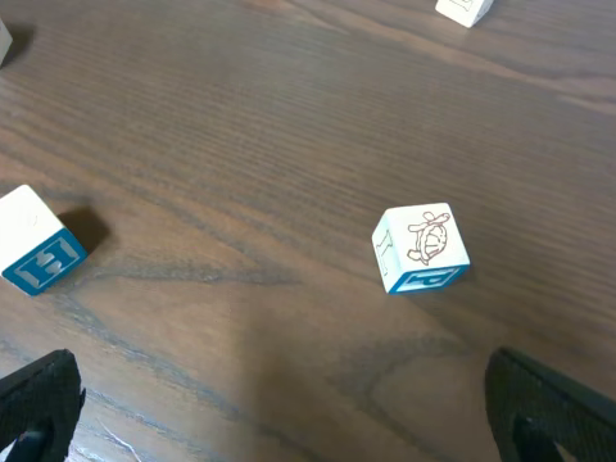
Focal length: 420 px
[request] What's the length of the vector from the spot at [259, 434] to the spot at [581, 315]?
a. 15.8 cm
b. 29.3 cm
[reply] a. 15.8 cm
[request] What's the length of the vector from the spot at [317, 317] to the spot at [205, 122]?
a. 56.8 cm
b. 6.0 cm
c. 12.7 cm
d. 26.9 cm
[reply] c. 12.7 cm
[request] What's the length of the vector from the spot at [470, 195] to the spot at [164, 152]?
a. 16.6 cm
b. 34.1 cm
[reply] a. 16.6 cm
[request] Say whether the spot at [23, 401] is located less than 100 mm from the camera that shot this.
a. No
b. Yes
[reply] b. Yes
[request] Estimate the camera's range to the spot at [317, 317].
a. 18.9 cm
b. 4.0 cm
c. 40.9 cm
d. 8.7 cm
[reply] a. 18.9 cm
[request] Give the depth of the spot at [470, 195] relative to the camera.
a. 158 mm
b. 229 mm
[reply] b. 229 mm
